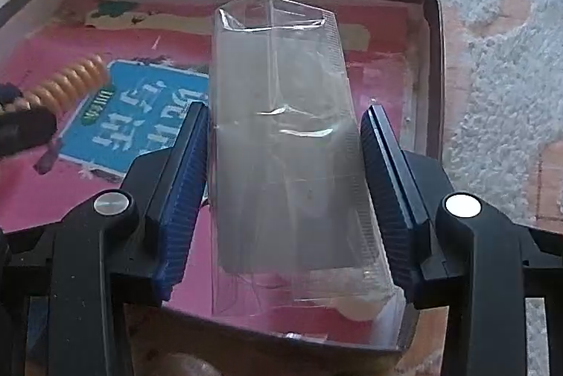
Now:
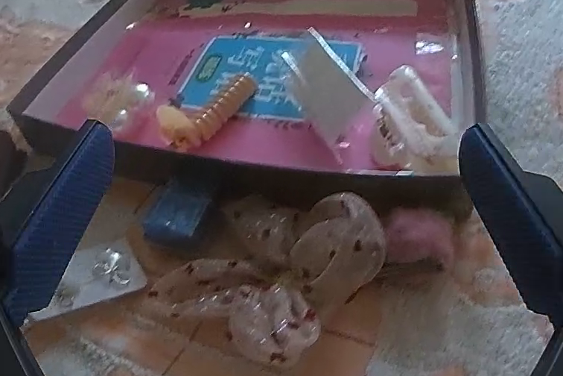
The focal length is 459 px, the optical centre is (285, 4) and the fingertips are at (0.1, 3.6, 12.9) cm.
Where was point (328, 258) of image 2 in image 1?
out of view
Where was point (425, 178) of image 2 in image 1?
[340, 347]
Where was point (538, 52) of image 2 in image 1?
[520, 118]
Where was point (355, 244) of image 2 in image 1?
out of view
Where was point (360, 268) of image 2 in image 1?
out of view
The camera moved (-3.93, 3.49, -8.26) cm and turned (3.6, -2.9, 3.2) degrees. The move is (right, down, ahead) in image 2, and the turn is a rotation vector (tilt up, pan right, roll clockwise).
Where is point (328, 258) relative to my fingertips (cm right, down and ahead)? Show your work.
Match in image 1: out of view, so can't triangulate
Depth ≈ 15.9 cm
Right of the camera ≈ 1.7 cm
Down from the camera ≈ 9.9 cm
Offset = (right, down, depth) - fingertips = (1.7, 9.9, 15.9) - (0.1, 3.6, 12.9) = (1.6, 6.3, 3.0) cm
Is that point where the fingertips would close? no
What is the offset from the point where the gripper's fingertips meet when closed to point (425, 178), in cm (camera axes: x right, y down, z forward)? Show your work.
Match in image 1: (340, 347)
Lens distortion: too large to triangulate
Depth ≈ 18.9 cm
Right of the camera ≈ 6.3 cm
Down from the camera ≈ 7.8 cm
Offset = (right, down, depth) - fingertips = (6.3, 7.8, 18.9) - (0.1, 3.6, 12.9) = (6.2, 4.2, 6.0) cm
Is that point where the fingertips would close? no
